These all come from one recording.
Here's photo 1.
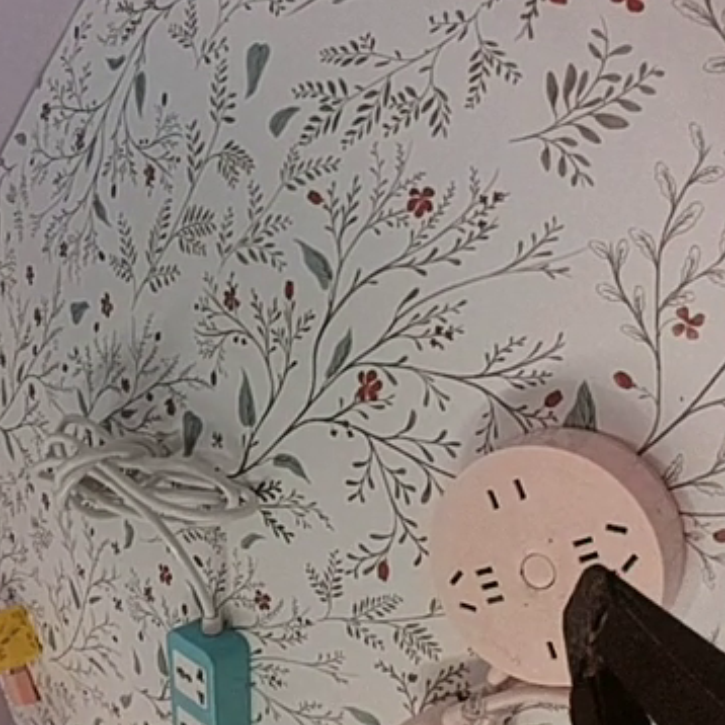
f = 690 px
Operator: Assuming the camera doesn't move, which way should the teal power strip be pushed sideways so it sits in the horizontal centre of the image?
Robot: Right
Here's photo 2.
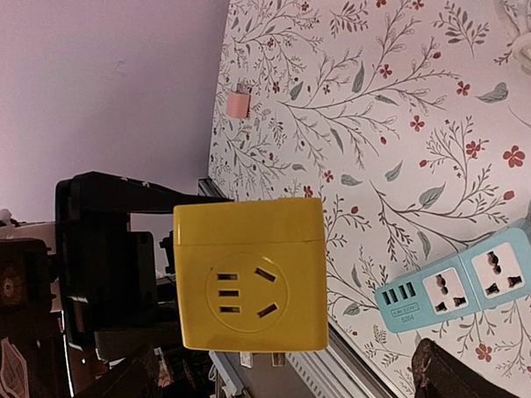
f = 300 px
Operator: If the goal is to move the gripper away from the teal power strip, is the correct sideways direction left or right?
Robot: Left
